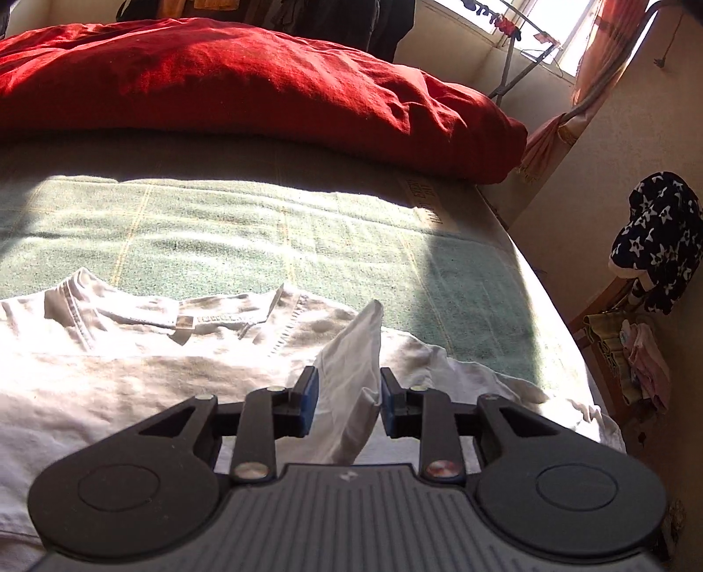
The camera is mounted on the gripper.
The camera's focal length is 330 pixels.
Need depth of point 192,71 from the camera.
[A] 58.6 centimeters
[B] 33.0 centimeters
[B]

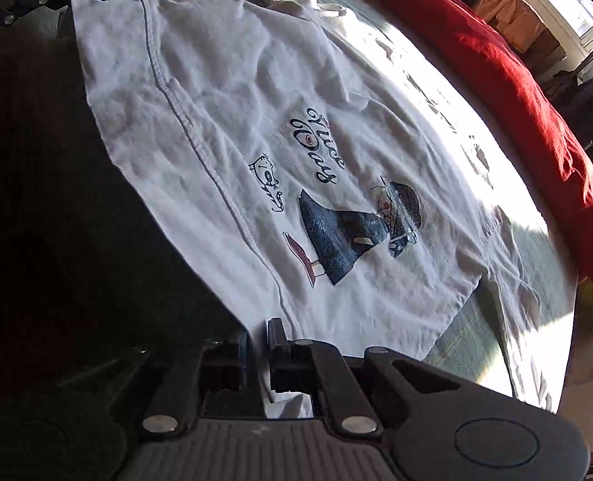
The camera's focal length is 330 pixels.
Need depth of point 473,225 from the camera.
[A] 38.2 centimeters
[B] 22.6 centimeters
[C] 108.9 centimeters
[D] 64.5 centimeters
[A]

